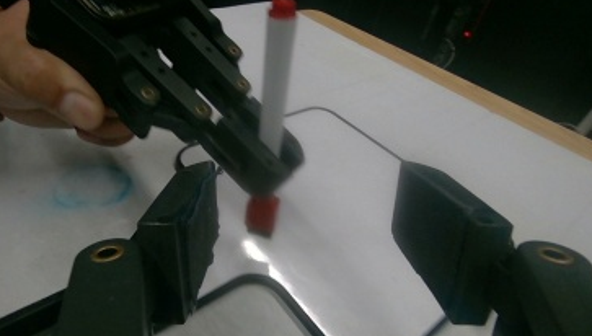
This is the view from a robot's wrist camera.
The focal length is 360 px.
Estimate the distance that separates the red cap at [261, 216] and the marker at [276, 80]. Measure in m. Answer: 0.07 metres
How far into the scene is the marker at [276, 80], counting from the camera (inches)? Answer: 6 inches
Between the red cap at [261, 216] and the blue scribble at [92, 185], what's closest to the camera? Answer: the red cap
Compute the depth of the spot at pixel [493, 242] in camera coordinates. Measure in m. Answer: 0.07 metres
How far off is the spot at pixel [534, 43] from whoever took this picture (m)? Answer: 1.54 metres
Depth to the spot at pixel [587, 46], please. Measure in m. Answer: 1.39 metres
